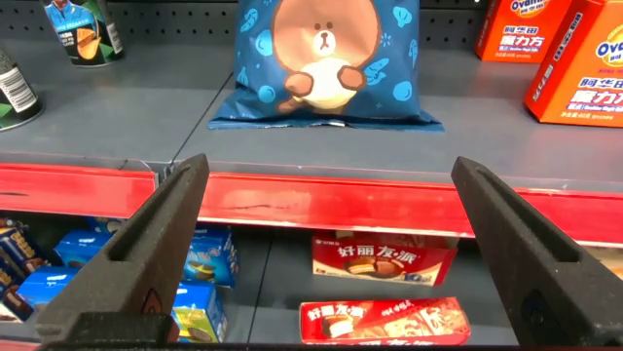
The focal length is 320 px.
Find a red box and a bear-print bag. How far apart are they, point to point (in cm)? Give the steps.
Red box: at (390, 322), depth ≈ 46.8 cm
Bear-print bag: at (325, 71), depth ≈ 26.3 cm
Offset in the image plane ≈ 32.3 cm
Depth offset = 46.8 − 26.3 = 20.5 cm
Straight-line distance = √(offset in the image plane² + depth offset²) = √(32.3² + 20.5²) = 38.3 cm
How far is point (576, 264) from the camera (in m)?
0.074
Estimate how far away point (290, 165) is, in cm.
25.4
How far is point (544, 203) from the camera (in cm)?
23.9
